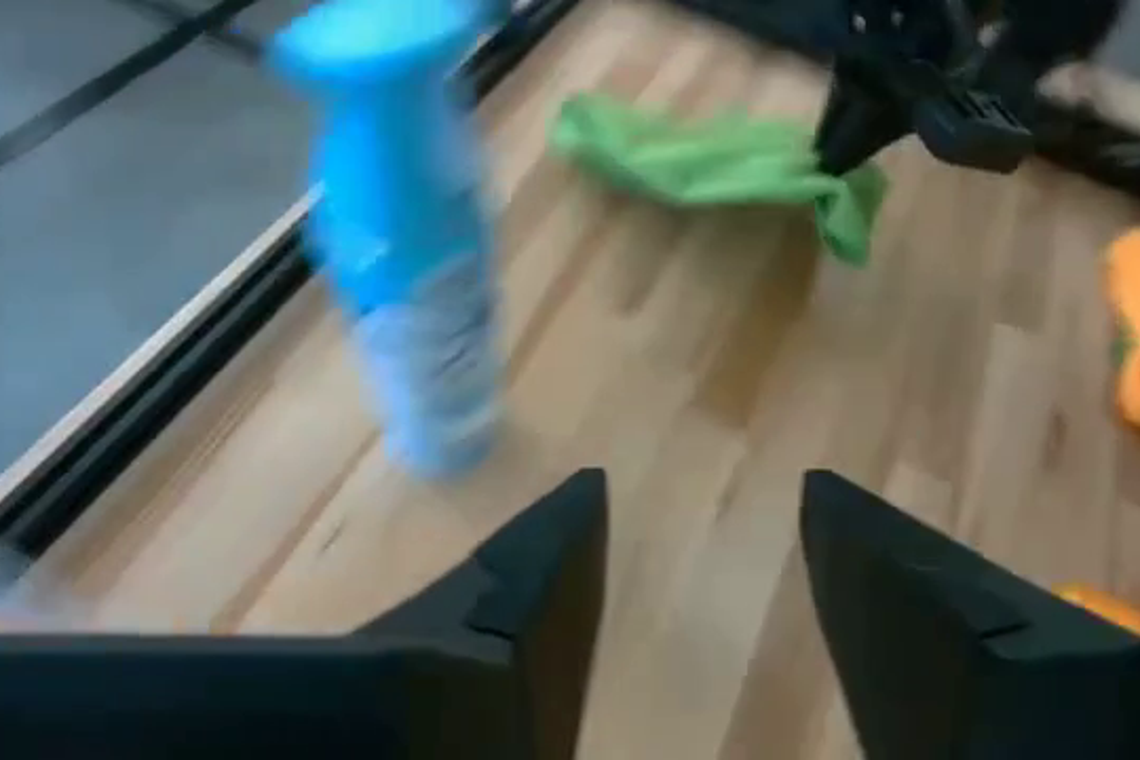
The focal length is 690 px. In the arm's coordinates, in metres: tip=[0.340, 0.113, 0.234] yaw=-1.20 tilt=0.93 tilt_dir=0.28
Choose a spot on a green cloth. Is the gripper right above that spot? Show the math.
Green cloth: at (727, 159)
Where the gripper would land: (607, 718)
Gap right in the picture ≈ 0.064 m
Gap up in the picture ≈ 0.329 m
Picture right, in the arm's axes = (cos(yaw), sin(yaw)) = (cos(-1.20), sin(-1.20)) = (0.362, -0.932)
Picture up, in the arm's axes = (-sin(yaw), cos(yaw)) = (0.932, 0.362)
Move = gap right × picture right + gap up × picture up = 0.064 × (0.362, -0.932) + 0.329 × (0.932, 0.362) = (0.330, 0.059) m
New position = tip + move = (0.340, 0.113) + (0.330, 0.059) = (0.670, 0.172) m
Length of the move = √(0.330² + 0.059²) = 0.335 m
Lined up (within 0.02 m)? 0.335 ≥ 0.02, so no
